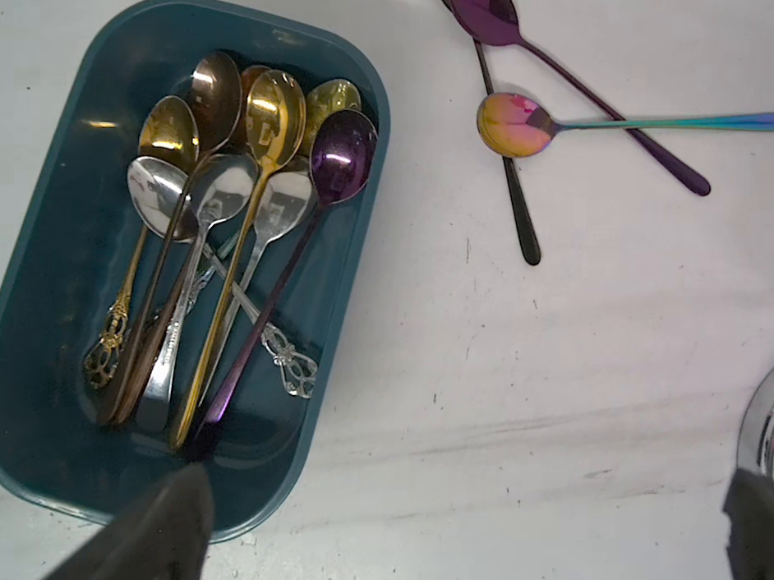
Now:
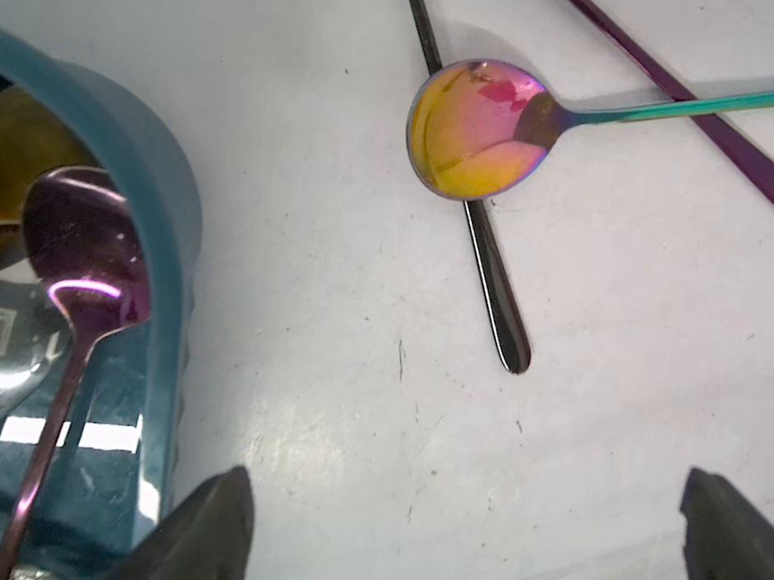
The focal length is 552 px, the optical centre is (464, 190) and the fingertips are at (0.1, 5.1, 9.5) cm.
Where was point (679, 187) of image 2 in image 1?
[624, 169]
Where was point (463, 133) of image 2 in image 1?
[502, 118]
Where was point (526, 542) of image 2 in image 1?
[540, 389]
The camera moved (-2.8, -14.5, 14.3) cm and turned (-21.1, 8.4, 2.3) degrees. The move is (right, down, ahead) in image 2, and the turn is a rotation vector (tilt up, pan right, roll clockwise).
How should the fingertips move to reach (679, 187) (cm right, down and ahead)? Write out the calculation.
Match in image 1: (624, 169)
Lens distortion: small
Corrected for the turn = (624, 169) rotated by (21.1, -8.4, -2.3) degrees = (543, -49)
Disparity in y = -49 - 187 = -236 px
Pixels from centre = -49 - 190 = -239 px
Depth = (focal length × move down - pixels from centre × move ahead) / disparity = (552 × (-14.5) - (-239) × 14.3) / (-236) = (-8004 - (-3417.7)) / (-236) = -4586.3 / (-236) = 19.4 cm
Right of the camera = (x - centre x) × depth / focal length = (679 - 464) × 19.4 / 552 = 7.6 cm
Down from the camera = (y - centre y) × depth / focal length = (187 - 190) × 19.4 / 552 = -0.1 cm
From the fingertips = (right, down, depth) - fingertips = (7.6, -0.1, 19.4) - (0.1, 5.1, 9.5) = (7.5, -5.2, 9.9) cm
Would the fingertips close on that exact spot? no
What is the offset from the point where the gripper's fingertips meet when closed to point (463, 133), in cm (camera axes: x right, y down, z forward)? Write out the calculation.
Match in image 1: (502, 118)
Lens distortion: small
Corrected for the turn = (502, 118) rotated by (21.1, -8.4, -2.3) degrees = (412, -111)
Disparity in y = -111 - 133 = -244 px
Pixels from centre = -111 - 190 = -301 px
Depth = (focal length × move down - pixels from centre × move ahead) / disparity = (552 × (-14.5) - (-301) × 14.3) / (-244) = (-8004 - (-4304.3)) / (-244) = -3699.7 / (-244) = 15.2 cm
Right of the camera = (x - centre x) × depth / focal length = (463 - 464) × 15.2 / 552 = 0.0 cm
Down from the camera = (y - centre y) × depth / focal length = (133 - 190) × 15.2 / 552 = -1.6 cm
From the fingertips = (right, down, depth) - fingertips = (0.0, -1.6, 15.2) - (0.1, 5.1, 9.5) = (-0.1, -6.7, 5.7) cm
Would the fingertips close on that exact spot? no
